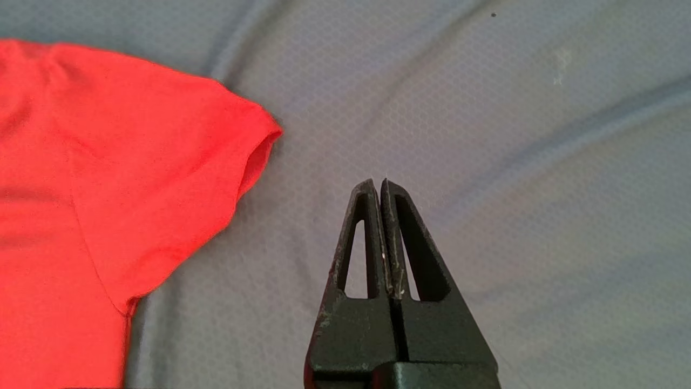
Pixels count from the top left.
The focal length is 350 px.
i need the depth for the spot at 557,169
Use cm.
26.8 cm
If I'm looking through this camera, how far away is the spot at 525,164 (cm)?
26.7 cm
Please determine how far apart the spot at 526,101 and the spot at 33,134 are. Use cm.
35.3 cm
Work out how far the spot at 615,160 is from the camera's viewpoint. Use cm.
27.2 cm
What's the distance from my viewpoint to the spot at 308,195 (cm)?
25.1 cm
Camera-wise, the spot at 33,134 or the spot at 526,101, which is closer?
The spot at 33,134
